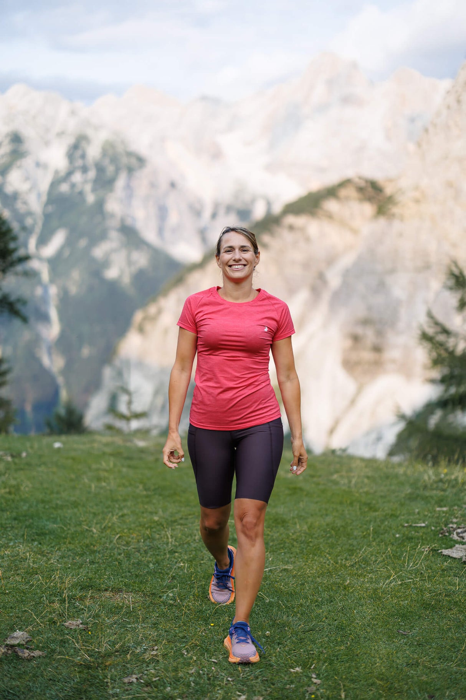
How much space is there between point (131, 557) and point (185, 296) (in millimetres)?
60607

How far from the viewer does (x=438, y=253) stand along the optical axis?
1802 inches

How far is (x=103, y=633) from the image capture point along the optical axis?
3658 mm

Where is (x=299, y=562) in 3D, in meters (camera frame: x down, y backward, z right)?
(1.71, -4.93, 0.53)

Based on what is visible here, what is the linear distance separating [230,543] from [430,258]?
44674 millimetres

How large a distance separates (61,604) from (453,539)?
3.31 m

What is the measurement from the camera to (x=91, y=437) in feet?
36.9

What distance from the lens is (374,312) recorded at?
4947 centimetres

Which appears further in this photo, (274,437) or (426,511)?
(426,511)

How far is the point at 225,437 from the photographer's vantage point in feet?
12.0

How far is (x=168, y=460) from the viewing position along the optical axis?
375cm

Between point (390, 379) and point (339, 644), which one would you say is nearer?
point (339, 644)

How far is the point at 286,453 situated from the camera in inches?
426

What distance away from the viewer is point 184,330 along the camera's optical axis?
12.6 ft

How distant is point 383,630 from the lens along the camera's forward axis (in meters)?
3.72

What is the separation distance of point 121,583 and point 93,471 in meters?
3.60

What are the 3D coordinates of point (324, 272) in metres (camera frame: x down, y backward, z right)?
(-7.66, -60.75, 9.09)

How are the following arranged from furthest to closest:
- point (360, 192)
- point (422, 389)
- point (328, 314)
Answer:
1. point (360, 192)
2. point (328, 314)
3. point (422, 389)

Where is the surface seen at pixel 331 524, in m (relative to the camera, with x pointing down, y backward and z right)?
(1.68, -5.91, 0.95)

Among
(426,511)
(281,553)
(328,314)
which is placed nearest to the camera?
(281,553)

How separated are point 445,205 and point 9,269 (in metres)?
34.9

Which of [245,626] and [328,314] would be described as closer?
[245,626]

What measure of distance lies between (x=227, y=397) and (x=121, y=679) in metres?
1.59
